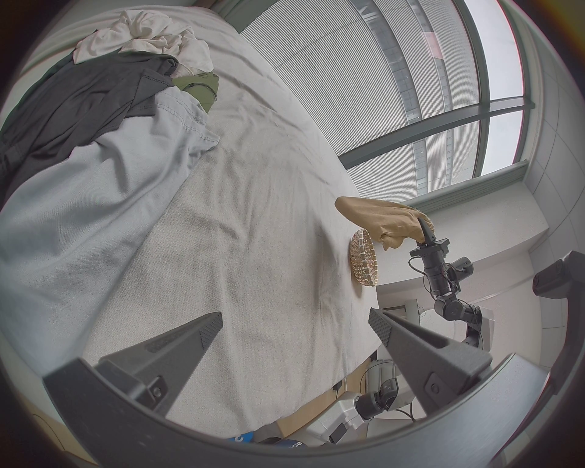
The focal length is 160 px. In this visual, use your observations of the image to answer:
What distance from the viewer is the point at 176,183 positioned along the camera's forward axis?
0.168 meters

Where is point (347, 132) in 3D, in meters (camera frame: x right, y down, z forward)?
(0.479, -0.881, 1.181)

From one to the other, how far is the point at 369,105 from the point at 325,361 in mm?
1559

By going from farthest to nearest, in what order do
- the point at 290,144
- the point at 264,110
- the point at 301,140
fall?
1. the point at 301,140
2. the point at 290,144
3. the point at 264,110

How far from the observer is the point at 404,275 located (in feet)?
5.397

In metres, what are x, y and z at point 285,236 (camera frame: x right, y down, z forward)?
(-0.015, 0.005, 0.349)

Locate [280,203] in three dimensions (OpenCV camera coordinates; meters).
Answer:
(-0.028, -0.074, 0.365)

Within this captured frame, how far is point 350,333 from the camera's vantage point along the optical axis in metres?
0.490

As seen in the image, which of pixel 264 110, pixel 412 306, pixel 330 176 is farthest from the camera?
pixel 412 306

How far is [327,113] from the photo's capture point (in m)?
1.044

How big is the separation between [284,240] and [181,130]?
27.7 centimetres

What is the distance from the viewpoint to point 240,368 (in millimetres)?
175

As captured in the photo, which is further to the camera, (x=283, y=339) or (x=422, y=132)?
(x=422, y=132)

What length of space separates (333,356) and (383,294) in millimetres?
2226

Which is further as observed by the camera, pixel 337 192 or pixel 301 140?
pixel 337 192

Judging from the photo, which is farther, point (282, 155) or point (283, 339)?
point (282, 155)

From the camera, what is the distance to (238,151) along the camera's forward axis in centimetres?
28.9

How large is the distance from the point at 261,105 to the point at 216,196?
1.286 ft

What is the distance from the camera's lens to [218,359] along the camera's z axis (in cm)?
15.7

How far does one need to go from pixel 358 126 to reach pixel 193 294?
1.532 metres

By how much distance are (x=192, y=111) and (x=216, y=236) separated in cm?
21.8

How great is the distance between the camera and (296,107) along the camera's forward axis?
722mm

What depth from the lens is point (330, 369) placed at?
34.0cm
